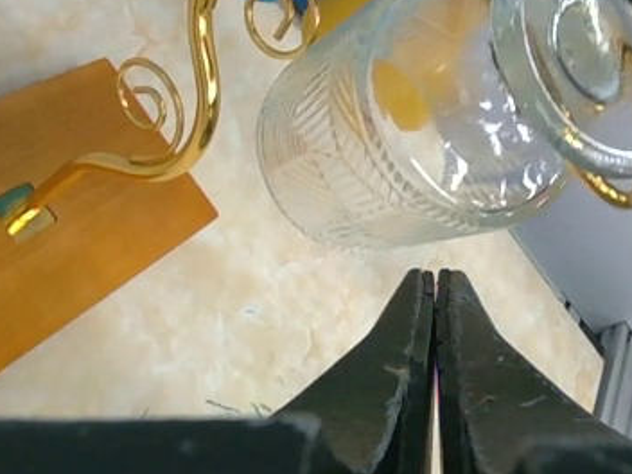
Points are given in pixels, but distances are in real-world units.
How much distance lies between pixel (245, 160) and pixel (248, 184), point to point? 1.9 centimeters
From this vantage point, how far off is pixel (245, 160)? 57.4 centimeters
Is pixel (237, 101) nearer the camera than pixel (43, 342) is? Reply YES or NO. NO
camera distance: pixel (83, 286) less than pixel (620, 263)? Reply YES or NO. YES
